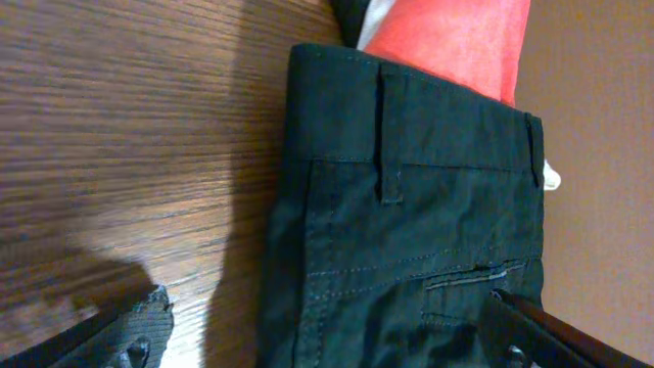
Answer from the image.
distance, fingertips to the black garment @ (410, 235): 5 cm
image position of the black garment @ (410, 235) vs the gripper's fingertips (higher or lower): higher
